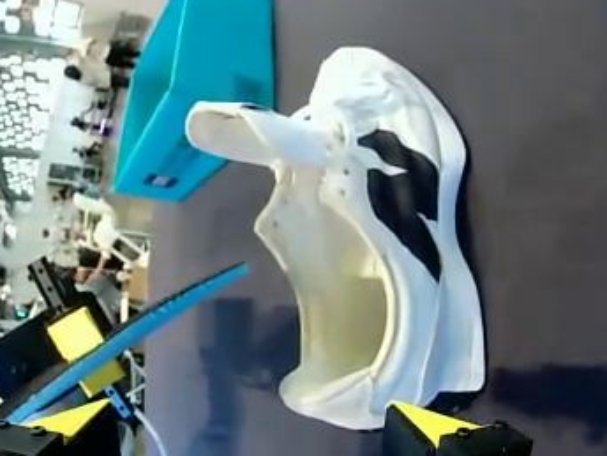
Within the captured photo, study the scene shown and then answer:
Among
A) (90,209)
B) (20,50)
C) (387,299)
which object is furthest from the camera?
(20,50)

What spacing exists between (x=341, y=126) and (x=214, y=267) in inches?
15.25

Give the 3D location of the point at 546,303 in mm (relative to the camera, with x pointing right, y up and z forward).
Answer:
(146, -39, 184)

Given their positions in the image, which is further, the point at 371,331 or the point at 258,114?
the point at 371,331

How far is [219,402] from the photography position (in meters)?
0.479

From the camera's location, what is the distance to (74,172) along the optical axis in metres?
5.904

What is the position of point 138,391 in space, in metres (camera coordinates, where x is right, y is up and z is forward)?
(-1.208, -1.201, 2.362)

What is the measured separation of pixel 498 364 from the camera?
200mm

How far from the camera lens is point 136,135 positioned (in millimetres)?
706

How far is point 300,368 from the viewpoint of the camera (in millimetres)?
195

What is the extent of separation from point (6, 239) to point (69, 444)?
782.3cm

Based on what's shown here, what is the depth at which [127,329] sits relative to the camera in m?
0.147

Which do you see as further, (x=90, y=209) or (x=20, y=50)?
(x=20, y=50)

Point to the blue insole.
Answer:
(175, 306)

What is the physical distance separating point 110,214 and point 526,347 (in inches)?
117.89

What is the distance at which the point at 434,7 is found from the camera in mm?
275

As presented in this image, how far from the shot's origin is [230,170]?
553 mm

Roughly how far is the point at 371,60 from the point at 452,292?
0.177 meters
